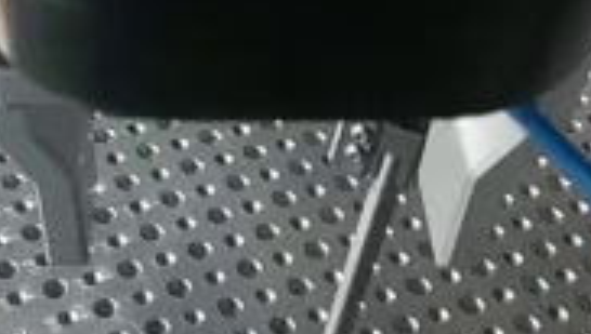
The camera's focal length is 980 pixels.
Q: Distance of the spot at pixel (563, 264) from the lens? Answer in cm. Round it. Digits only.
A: 39
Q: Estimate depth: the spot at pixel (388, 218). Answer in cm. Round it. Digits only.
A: 27
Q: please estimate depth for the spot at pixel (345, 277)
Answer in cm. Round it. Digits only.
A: 29
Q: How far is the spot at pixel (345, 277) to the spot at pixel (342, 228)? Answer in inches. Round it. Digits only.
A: 4
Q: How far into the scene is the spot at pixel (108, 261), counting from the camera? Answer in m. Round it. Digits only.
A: 0.36
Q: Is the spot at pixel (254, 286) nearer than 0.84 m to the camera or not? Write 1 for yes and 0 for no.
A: 1
